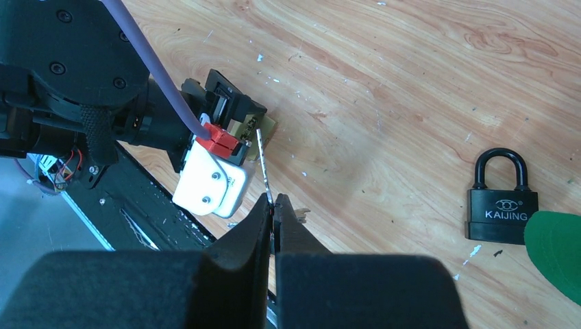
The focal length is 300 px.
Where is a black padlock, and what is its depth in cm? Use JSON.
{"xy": [501, 202], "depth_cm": 26.2}
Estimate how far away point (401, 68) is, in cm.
32.8
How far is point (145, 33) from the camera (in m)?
0.463
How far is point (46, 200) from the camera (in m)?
0.499
